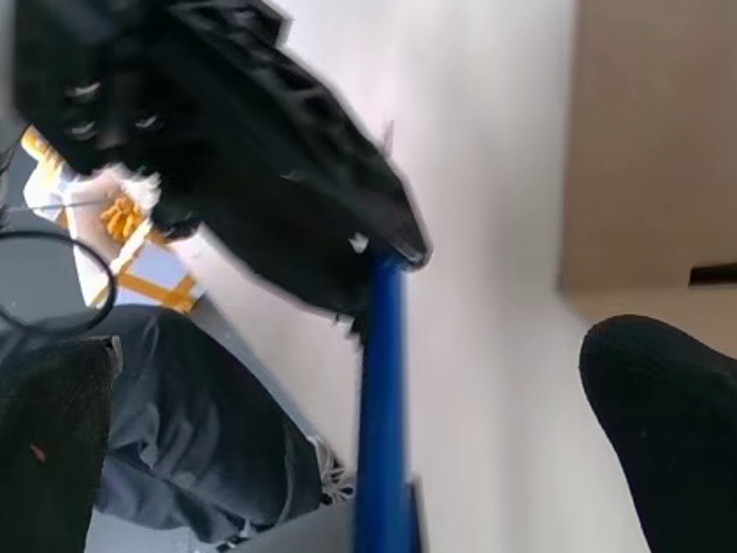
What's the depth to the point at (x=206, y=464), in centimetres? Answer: roughly 77.8 centimetres
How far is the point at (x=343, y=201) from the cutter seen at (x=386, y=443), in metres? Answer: roughly 0.046 metres
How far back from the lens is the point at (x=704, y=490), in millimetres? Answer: roughly 74 millimetres
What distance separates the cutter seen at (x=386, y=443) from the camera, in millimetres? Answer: roughly 121 millimetres
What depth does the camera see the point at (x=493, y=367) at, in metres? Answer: roughly 0.228 metres
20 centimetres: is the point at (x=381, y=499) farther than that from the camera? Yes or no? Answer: no
